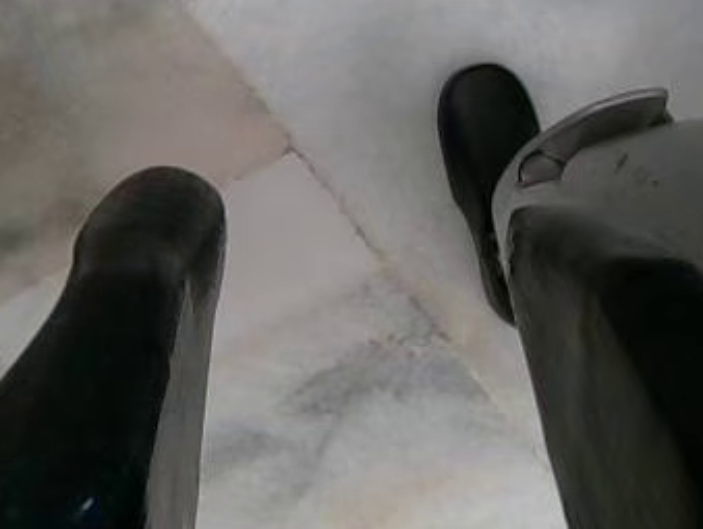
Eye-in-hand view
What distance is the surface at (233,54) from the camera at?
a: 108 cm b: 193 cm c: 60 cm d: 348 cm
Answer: c
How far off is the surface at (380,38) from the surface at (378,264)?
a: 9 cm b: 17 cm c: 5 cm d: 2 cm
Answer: b
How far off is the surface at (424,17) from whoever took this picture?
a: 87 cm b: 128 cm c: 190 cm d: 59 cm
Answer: d
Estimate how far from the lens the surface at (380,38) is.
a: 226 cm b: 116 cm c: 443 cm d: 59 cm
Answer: d
